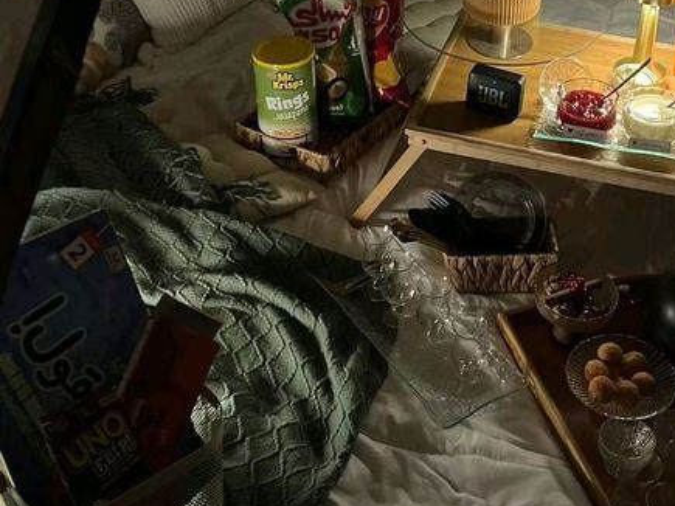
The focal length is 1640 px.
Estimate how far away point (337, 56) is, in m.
2.497
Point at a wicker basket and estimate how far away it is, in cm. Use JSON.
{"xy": [326, 143], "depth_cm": 248.5}
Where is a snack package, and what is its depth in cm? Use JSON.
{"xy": [328, 30], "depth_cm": 249.1}
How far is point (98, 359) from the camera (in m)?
1.904
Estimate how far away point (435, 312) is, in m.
2.263
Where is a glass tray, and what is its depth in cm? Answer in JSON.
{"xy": [663, 151], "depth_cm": 226.9}
